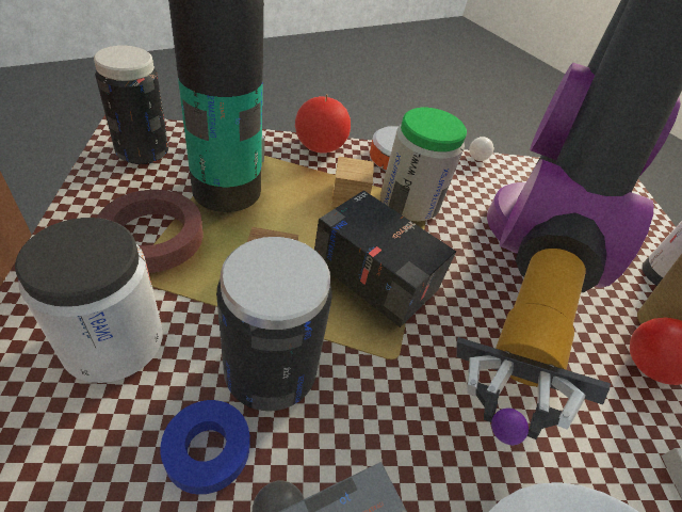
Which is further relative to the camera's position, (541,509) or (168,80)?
(168,80)

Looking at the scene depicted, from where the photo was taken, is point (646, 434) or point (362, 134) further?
point (362, 134)

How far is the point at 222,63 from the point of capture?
0.433m

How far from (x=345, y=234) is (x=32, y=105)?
2.472 metres

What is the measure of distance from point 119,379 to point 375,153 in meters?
0.451

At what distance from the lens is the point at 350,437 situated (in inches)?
15.72

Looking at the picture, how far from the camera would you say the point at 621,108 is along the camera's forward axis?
429mm

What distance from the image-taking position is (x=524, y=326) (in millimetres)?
371

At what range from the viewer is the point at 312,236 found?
0.562m

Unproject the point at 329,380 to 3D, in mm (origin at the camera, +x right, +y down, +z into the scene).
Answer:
(-11, 119, 434)

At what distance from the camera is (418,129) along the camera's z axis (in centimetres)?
52.7

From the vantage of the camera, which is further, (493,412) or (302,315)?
(493,412)

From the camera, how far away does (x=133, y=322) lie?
0.366 meters

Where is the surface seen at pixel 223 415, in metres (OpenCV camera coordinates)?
(-0.098, 0.133, 0.378)

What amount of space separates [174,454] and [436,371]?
252 millimetres

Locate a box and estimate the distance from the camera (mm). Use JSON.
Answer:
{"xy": [382, 256], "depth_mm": 460}

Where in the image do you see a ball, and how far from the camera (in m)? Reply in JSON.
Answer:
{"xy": [481, 148], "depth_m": 0.709}

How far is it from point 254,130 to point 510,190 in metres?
0.359

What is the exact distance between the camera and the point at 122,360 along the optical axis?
383mm
